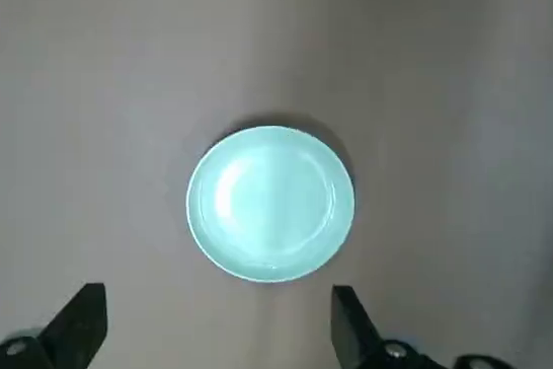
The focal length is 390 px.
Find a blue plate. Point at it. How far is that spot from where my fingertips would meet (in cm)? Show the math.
Where the fingertips would meet: pixel (221, 291), depth: about 15.6 cm
Blue plate: pixel (270, 196), depth: about 48.8 cm
Forward = object depth - fingertip depth = 48.8 - 15.6 = 33.2 cm
Right of the fingertips: about 4.4 cm
Down from the fingertips: about -1.1 cm
Total distance = sqrt(forward^2 + right^2 + down^2) = sqrt(33.2^2 + 4.4^2 + (-1.1)^2) = 33.5 cm
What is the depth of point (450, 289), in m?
0.52
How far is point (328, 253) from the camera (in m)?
0.48
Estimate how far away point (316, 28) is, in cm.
44.4
